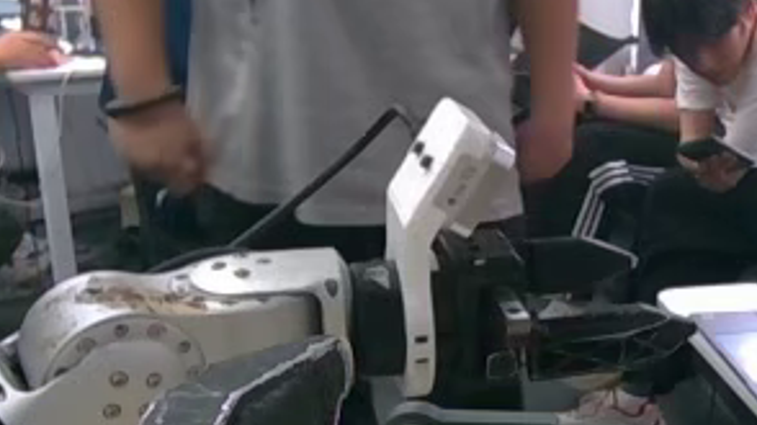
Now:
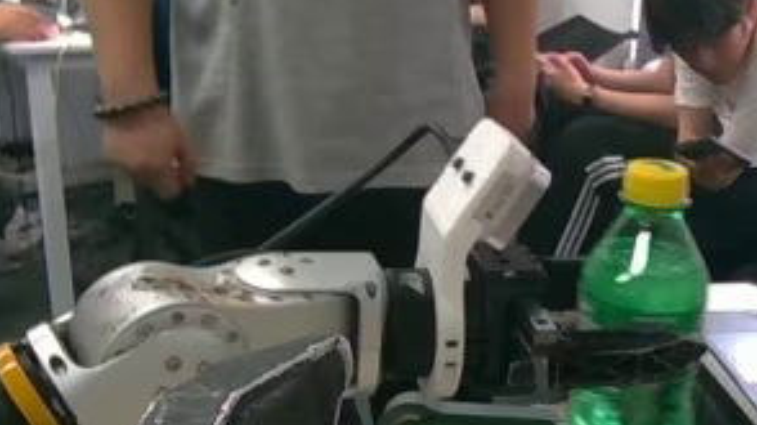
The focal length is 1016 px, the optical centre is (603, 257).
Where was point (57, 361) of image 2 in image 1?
moved
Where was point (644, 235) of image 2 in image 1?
moved
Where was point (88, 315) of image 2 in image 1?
moved
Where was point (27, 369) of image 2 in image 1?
moved
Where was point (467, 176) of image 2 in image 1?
moved
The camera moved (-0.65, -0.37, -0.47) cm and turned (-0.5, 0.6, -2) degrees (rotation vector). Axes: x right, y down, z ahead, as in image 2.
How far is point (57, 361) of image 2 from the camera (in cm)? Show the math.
Match in image 1: it moved, so can't triangulate
Estimated depth: about 32.9 cm
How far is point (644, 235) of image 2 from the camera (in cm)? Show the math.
Match in image 1: it moved, so can't triangulate
Estimated depth: about 47.1 cm
